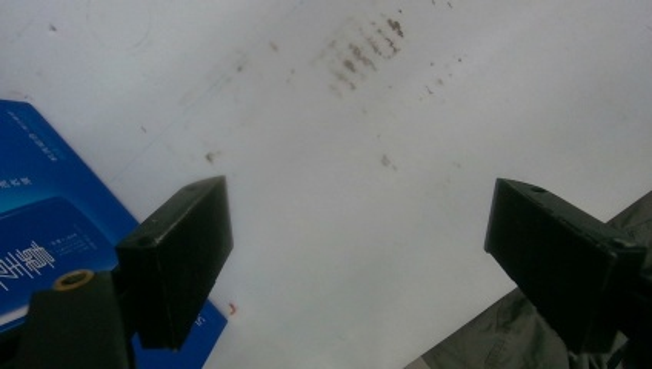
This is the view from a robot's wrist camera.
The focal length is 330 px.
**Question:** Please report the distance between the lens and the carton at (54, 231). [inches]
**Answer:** Maybe 8.2 inches.

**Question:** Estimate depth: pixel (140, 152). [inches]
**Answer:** Somewhere near 10.8 inches.

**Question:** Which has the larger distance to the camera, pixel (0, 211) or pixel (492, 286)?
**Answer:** Probably pixel (492, 286).

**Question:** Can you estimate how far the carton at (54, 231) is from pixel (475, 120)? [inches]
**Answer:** ~12.1 inches

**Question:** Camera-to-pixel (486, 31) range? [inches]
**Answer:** 10.0 inches, roughly.

